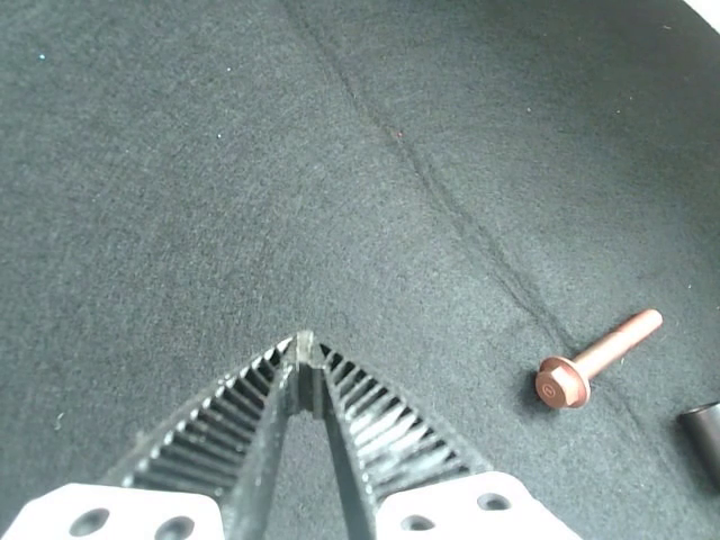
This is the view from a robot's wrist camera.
**Find the distance between the surface at column 441, row 253 and the camera.**
7.9 in

**Let me know the depth of the surface at column 24, row 261.**
6.3 in

**How far into the scene is the surface at column 610, row 281, counting from the camera?**
8.6 in

**Tell me the distance from the viewpoint to the surface at column 246, row 52.**
8.6 in

**Is the surface at column 250, row 390 farther from the camera than the surface at column 710, row 79, or is it the other way around?**
The surface at column 710, row 79

**Checking: how far is the surface at column 246, row 52 from the surface at column 250, row 390?**
6.5 in

**How far are the surface at column 673, row 92 and the surface at column 24, row 261 from each other?**
12.8 in

